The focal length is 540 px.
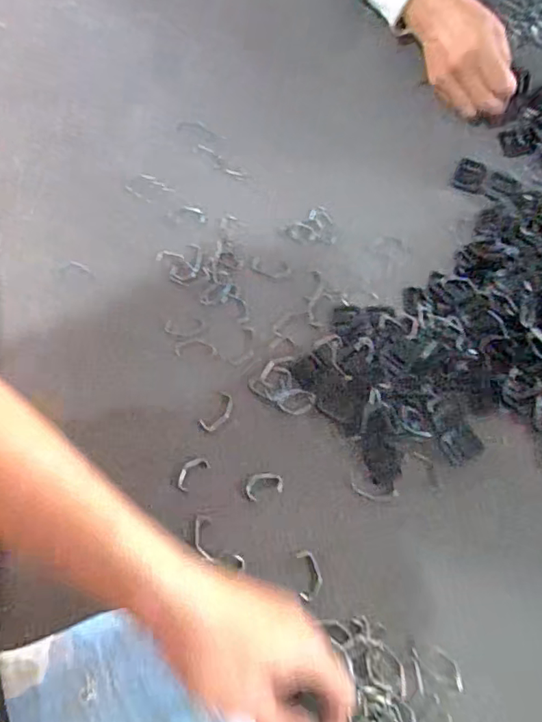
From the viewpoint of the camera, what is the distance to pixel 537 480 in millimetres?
467

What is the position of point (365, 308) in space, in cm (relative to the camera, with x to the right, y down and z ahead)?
(9.0, -5.1, 51.4)

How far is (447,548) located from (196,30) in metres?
0.622

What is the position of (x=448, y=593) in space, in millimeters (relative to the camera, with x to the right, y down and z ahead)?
(146, 191, 443)

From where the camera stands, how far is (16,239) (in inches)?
20.52

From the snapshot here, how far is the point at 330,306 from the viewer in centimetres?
51.3

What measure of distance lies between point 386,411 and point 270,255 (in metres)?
0.189

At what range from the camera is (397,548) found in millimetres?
451

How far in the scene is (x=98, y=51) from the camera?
64.9 centimetres

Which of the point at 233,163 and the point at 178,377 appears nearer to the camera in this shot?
the point at 178,377

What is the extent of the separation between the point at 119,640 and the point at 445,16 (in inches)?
25.25

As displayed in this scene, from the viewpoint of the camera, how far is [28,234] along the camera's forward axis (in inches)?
20.70

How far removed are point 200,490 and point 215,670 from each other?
0.218m

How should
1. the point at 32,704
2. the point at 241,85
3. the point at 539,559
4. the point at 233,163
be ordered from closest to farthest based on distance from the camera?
the point at 32,704, the point at 539,559, the point at 233,163, the point at 241,85

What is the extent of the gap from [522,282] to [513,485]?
18.7 cm

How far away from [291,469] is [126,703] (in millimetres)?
210

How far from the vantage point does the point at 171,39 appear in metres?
0.636

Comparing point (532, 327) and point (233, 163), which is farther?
point (233, 163)

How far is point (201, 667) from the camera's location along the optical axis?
0.247 meters

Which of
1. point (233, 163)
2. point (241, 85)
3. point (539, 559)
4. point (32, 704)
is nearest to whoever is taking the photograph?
point (32, 704)

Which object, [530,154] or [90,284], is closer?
[90,284]

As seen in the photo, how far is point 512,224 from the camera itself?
0.538 metres

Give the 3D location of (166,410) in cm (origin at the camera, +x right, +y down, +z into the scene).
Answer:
(-9.3, 4.4, 48.2)
